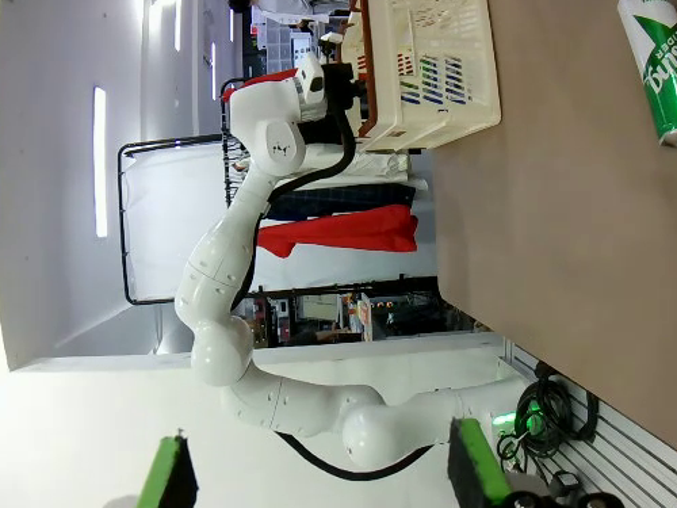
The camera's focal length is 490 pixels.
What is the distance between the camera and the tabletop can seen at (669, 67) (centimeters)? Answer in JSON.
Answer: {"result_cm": 29.2}
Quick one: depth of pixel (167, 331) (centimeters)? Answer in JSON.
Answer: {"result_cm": 412.9}
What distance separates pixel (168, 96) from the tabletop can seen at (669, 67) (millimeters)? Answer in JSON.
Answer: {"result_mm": 6065}
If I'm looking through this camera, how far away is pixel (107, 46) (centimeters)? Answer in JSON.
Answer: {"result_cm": 348.5}
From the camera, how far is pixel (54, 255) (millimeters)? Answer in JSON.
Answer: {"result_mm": 2514}
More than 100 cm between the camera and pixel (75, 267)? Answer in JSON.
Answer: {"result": true}
